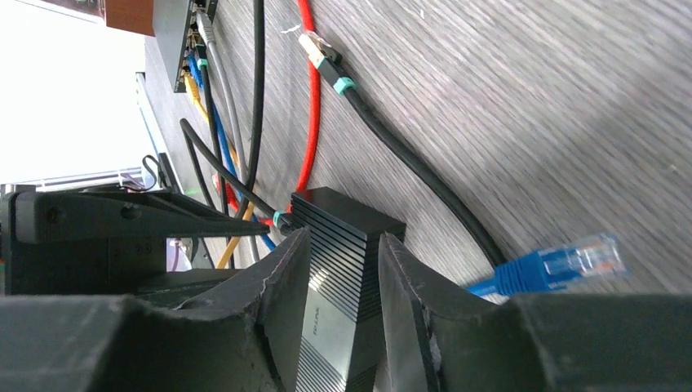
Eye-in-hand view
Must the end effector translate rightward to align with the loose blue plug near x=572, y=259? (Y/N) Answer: Y
